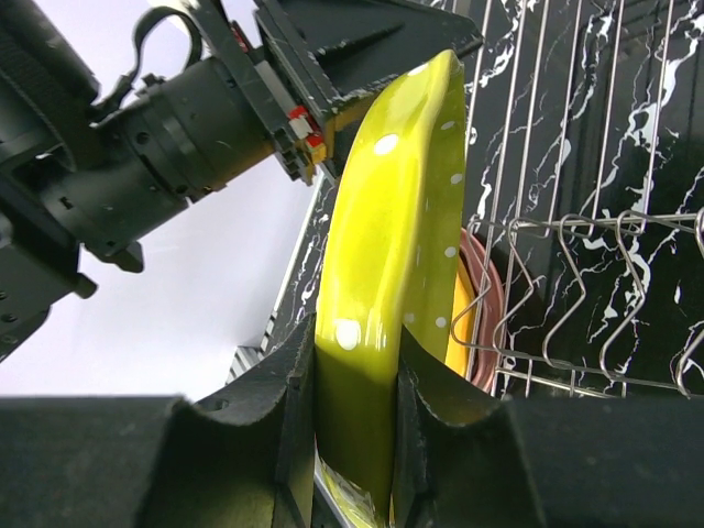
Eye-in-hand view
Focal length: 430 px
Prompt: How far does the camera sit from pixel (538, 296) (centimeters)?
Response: About 32.6 cm

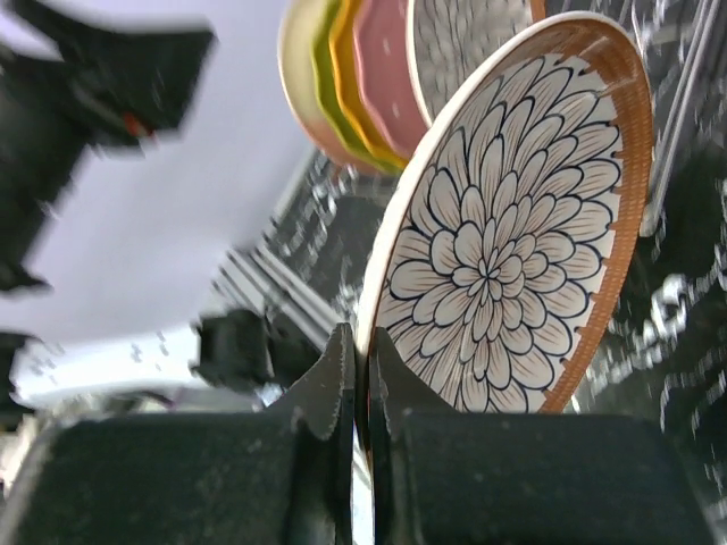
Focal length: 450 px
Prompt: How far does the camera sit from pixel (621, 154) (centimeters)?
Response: About 21.0 cm

